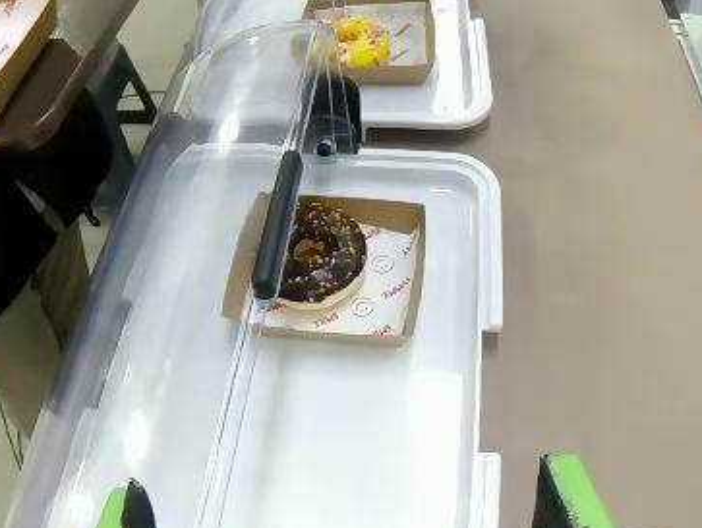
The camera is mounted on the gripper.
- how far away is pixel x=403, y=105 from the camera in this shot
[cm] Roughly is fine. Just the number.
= 68
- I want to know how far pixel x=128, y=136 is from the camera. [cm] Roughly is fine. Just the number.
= 198
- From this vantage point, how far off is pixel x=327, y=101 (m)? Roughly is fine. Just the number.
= 0.59
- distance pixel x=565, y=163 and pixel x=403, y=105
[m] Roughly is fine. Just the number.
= 0.17
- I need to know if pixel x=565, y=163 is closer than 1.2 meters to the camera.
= yes
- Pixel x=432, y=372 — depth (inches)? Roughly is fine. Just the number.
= 20
